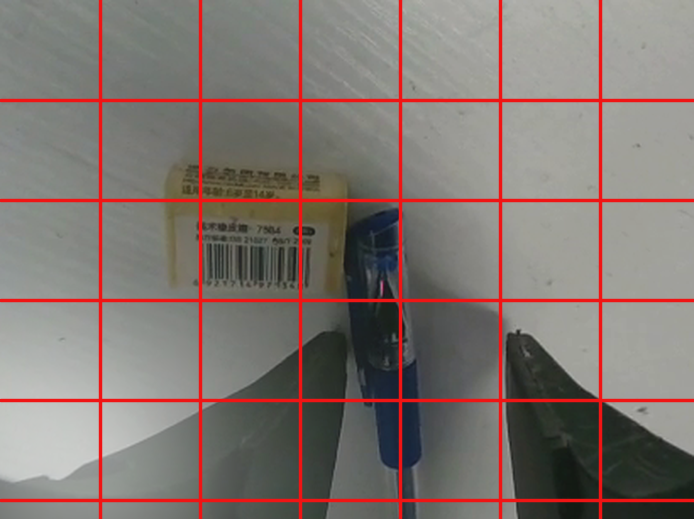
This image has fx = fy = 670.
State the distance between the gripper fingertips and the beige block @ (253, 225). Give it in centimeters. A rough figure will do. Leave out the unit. 5
